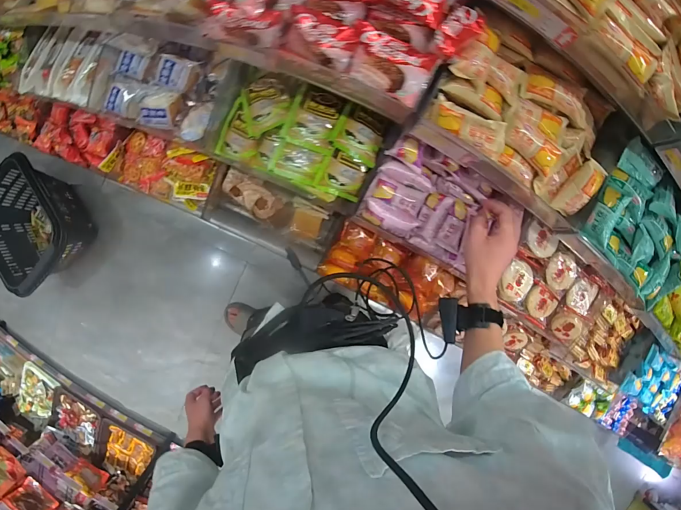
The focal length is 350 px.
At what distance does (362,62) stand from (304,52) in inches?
2.99

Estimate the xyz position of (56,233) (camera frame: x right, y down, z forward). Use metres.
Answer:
(-0.955, -0.102, 0.923)

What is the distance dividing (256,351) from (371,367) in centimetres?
17.3

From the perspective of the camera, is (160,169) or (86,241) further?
(86,241)

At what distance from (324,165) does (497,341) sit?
40.1 cm

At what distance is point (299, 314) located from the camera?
533mm

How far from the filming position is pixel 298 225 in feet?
2.774

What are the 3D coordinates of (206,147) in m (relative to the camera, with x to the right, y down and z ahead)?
(-0.235, -0.201, 0.587)

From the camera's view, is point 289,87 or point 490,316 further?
point 289,87

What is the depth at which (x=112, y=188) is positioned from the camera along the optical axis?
131.7 cm

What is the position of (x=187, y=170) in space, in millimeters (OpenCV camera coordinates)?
(-357, -210, 773)

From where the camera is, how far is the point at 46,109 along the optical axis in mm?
709

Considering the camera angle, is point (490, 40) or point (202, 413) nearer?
point (490, 40)

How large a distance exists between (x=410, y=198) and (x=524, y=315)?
0.357 metres

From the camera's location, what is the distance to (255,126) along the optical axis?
59.8cm

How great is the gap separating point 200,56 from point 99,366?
4.801ft

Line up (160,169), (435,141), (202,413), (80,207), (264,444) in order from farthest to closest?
(80,207)
(160,169)
(202,413)
(435,141)
(264,444)

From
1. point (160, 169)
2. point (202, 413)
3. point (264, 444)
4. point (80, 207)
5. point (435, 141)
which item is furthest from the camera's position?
point (80, 207)

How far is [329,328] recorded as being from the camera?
49.5 cm

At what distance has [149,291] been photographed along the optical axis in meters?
1.365

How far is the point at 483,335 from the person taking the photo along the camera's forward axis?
0.478 metres

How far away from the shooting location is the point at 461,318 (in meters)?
0.511

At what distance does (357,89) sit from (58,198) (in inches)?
50.61
